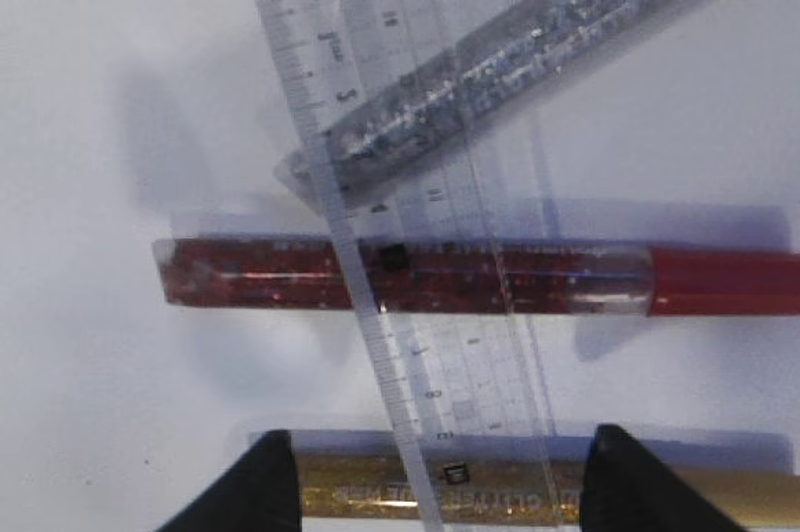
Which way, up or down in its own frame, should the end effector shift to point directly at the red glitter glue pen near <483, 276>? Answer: In the end effector's frame, pointing straight at the red glitter glue pen near <483, 276> requires the gripper to move up.
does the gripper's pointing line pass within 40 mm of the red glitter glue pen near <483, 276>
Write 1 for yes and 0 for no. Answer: 1
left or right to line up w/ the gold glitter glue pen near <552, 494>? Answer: Going by the photo, right.
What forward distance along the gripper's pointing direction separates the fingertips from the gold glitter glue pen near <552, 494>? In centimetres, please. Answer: The gold glitter glue pen near <552, 494> is 2.1 cm ahead.
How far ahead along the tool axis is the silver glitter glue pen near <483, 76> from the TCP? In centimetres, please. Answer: It's 2.5 cm.
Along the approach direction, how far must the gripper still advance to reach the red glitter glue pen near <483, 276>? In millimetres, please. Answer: 23 mm.
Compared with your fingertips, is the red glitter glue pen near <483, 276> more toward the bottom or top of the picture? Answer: The red glitter glue pen near <483, 276> is nearer the top of the picture than the fingertips.
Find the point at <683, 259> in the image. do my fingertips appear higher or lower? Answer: In the image, the fingertips appear lower than the point at <683, 259>.
